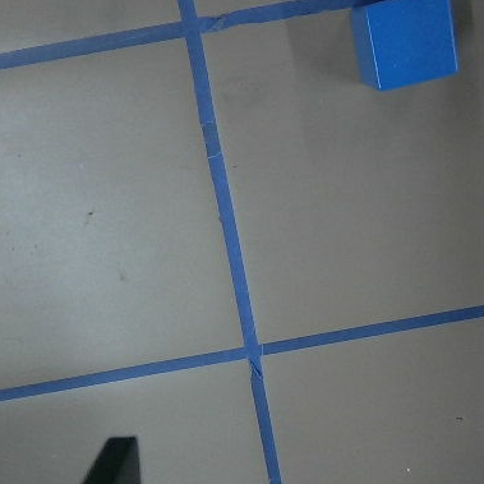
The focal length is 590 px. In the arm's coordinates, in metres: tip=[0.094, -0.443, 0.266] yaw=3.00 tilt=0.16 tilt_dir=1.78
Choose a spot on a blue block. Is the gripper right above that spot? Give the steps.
Blue block: at (404, 35)
Spot straight below the gripper: (267, 216)
Error right in the image ≈ 0.080 m
Error up in the image ≈ 0.118 m
Image right, in the arm's axes = (cos(yaw), sin(yaw)) = (cos(3.00), sin(3.00)) = (-0.990, 0.141)
Image up, in the arm's axes = (-sin(yaw), cos(yaw)) = (-0.141, -0.990)
Move = error right × image right + error up × image up = 0.080 × (-0.990, 0.141) + 0.118 × (-0.141, -0.990) = (-0.096, -0.106) m
Target = tip + move = (0.094, -0.443) + (-0.096, -0.106) = (-0.002, -0.549) m
Length of the move = √((-0.096)² + (-0.106)²) = 0.143 m
Lined up (within 0.02 m)? 0.143 ≥ 0.02, so no
